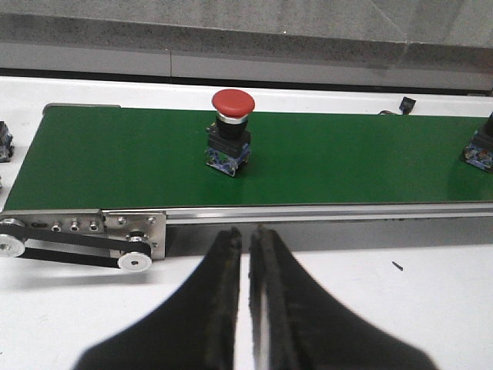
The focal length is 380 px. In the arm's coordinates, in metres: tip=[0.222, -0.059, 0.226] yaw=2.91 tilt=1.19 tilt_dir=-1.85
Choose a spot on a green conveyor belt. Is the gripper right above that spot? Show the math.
Green conveyor belt: at (96, 157)
Going straight down, the gripper lands: below the picture
Error right in the picture ≈ -0.121 m
Error up in the picture ≈ 0.212 m
Picture right, in the arm's axes = (cos(yaw), sin(yaw)) = (cos(2.91), sin(2.91)) = (-0.973, 0.230)
Picture up, in the arm's axes = (-sin(yaw), cos(yaw)) = (-0.230, -0.973)
Move = error right × picture right + error up × picture up = -0.121 × (-0.973, 0.230) + 0.212 × (-0.230, -0.973) = (0.069, -0.234) m
Target = tip + move = (0.222, -0.059) + (0.069, -0.234) = (0.291, -0.293) m
Distance to move = √(0.069² + (-0.234)²) = 0.244 m
Lined up (within 0.02 m)? 0.244 ≥ 0.02, so no
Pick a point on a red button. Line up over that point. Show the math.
Red button: at (233, 103)
Going straight down, the gripper lands: below the picture
Error right in the picture ≈ 0.000 m
Error up in the picture ≈ 0.215 m
Picture right, in the arm's axes = (cos(yaw), sin(yaw)) = (cos(2.91), sin(2.91)) = (-0.973, 0.230)
Picture up, in the arm's axes = (-sin(yaw), cos(yaw)) = (-0.230, -0.973)
Move = error right × picture right + error up × picture up = 0.000 × (-0.973, 0.230) + 0.215 × (-0.230, -0.973) = (-0.049, -0.209) m
Target = tip + move = (0.222, -0.059) + (-0.049, -0.209) = (0.173, -0.268) m
Distance to move = √((-0.049)² + (-0.209)²) = 0.215 m
Lined up before the move (within 0.02 m)? 0.215 ≥ 0.02, so no
